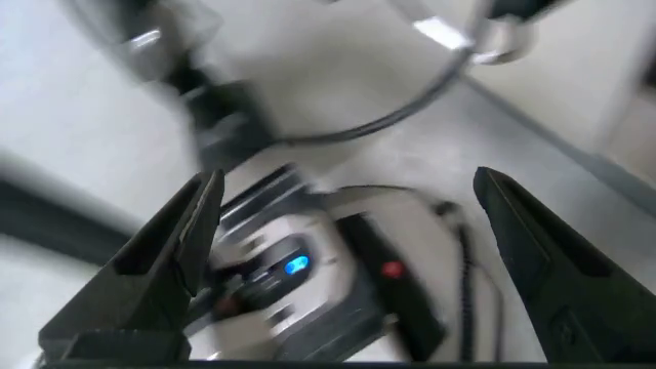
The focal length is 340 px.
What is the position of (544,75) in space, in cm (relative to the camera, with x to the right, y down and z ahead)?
(43.1, -21.8, 66.8)

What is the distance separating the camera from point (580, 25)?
53.0 centimetres

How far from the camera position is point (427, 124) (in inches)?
39.25

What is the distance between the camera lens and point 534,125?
31.81 inches

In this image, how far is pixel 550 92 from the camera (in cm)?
68.0

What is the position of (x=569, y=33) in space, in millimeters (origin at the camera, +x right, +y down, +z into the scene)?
(400, -252, 557)

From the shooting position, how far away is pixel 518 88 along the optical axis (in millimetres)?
769

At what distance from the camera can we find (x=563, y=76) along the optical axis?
626mm

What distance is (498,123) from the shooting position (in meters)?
0.894

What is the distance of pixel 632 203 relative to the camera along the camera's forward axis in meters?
0.683

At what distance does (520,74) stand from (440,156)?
0.919 feet

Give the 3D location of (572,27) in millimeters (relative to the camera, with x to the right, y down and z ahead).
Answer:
(396, -256, 544)

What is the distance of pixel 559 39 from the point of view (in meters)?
0.582

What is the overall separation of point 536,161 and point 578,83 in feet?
0.810
